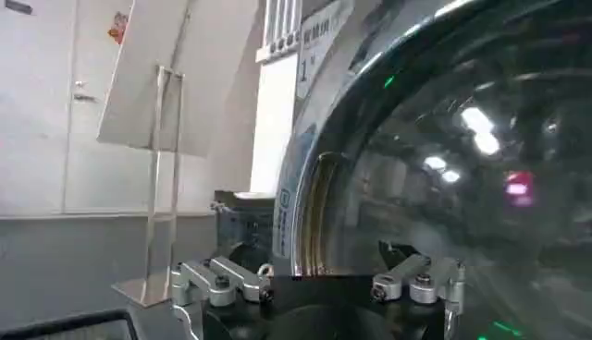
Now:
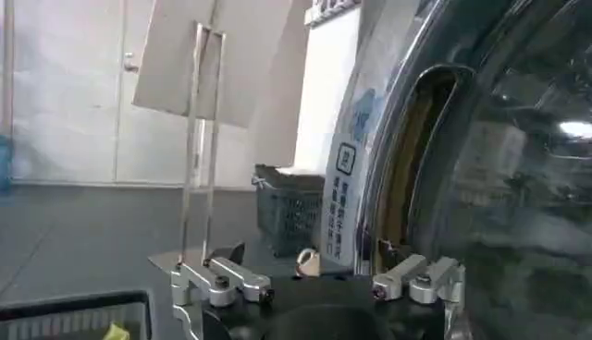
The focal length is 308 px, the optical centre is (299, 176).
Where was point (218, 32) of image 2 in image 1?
[178, 74]
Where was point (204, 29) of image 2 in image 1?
[166, 71]
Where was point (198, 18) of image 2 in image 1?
[160, 62]
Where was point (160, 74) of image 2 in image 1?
[125, 113]
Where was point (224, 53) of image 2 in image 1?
[184, 92]
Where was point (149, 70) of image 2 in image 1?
[115, 109]
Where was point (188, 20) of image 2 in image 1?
[151, 64]
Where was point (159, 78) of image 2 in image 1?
[124, 117]
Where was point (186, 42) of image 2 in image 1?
[149, 84]
